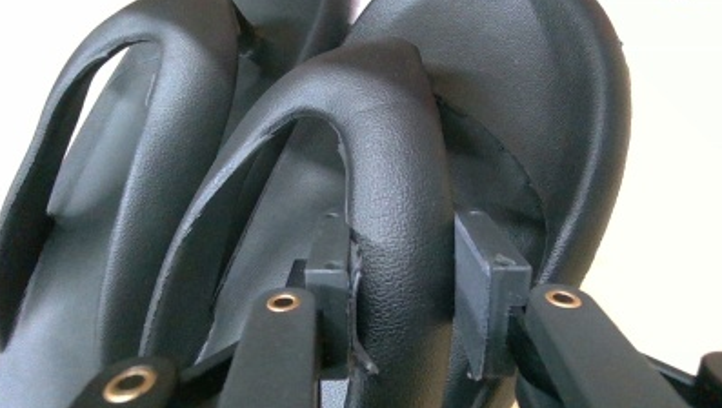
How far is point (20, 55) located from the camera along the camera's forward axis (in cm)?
29.6

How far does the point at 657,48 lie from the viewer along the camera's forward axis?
0.461 ft

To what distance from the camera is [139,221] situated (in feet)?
0.37

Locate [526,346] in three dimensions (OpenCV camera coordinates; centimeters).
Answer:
(2.8, 2.4, 6.7)

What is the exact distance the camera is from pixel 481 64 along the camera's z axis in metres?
0.13

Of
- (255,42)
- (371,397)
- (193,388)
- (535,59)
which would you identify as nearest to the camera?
(193,388)

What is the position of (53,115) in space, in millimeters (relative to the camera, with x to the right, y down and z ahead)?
(-109, -31, 142)

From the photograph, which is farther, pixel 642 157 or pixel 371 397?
pixel 642 157

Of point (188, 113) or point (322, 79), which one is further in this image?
point (188, 113)

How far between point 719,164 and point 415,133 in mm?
110

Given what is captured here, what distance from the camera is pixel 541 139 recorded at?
11.5 centimetres

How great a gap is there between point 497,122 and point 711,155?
0.237 ft

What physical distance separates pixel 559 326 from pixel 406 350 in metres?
0.03

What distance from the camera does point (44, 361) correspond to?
0.18 meters

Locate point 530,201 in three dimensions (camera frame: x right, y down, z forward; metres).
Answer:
(0.049, -0.001, 0.114)

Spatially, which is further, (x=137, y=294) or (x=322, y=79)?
(x=137, y=294)

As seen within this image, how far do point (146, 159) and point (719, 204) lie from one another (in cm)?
18.2

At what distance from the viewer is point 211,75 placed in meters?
0.13

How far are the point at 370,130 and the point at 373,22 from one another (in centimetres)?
8.5

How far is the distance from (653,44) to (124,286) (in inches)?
7.70

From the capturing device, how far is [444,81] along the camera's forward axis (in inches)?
5.40

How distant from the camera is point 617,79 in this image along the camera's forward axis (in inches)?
4.10

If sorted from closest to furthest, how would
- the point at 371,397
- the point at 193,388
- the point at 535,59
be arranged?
1. the point at 193,388
2. the point at 371,397
3. the point at 535,59
